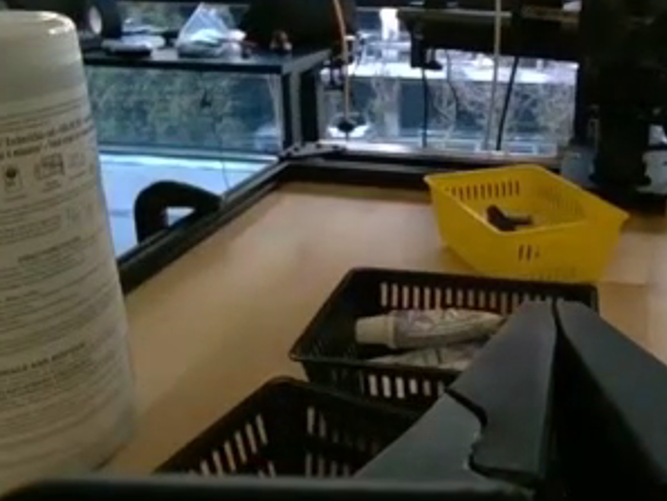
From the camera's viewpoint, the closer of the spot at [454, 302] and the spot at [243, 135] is the spot at [454, 302].
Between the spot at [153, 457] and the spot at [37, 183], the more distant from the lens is the spot at [153, 457].
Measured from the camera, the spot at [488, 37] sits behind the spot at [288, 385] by 790mm.
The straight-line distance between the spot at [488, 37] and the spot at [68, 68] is 919mm.
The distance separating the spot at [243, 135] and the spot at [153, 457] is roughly 3184mm.
